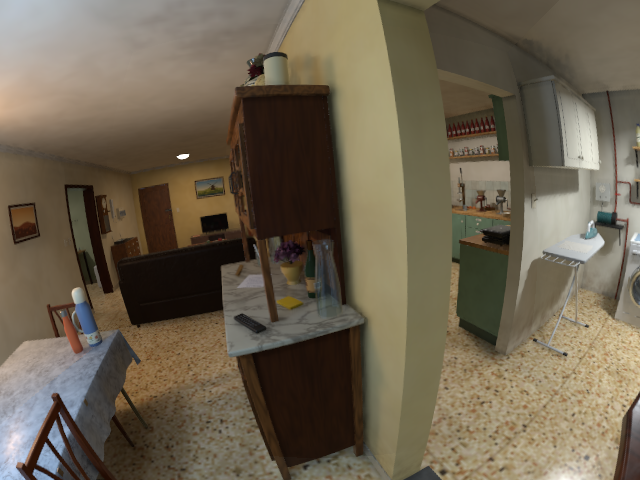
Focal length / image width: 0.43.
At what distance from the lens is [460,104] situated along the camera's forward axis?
3288 mm

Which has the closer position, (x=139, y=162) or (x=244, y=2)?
(x=244, y=2)

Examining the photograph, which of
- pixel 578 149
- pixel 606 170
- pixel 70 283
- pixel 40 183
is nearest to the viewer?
pixel 578 149

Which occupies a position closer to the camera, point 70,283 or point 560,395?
point 560,395

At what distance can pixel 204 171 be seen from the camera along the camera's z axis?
6.828 m

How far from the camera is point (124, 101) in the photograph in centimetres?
182.3

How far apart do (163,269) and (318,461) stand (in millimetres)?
2618

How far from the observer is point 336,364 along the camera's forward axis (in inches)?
41.22

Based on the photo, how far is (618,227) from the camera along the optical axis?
1751 mm

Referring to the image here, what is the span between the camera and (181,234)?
270.75 inches

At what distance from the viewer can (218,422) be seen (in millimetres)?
1521

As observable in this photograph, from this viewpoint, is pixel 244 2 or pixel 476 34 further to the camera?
pixel 476 34

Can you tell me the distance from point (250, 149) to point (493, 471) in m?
1.912

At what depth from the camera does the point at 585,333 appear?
165.7 cm

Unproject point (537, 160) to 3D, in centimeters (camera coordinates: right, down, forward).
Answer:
(148.6, -54.3, 143.4)

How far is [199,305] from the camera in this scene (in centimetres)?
309.7

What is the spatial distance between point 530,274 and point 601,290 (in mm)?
1941

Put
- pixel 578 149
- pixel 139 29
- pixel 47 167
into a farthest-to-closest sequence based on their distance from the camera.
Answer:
pixel 47 167 → pixel 578 149 → pixel 139 29

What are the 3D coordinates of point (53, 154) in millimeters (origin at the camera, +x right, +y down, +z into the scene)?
(-3628, -1164, 2400)

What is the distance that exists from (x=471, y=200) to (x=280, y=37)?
3.993 meters

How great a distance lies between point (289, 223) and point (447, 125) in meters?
4.535

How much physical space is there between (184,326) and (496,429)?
10.565 ft

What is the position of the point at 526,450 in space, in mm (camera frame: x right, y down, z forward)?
(1161, 1184, 923)
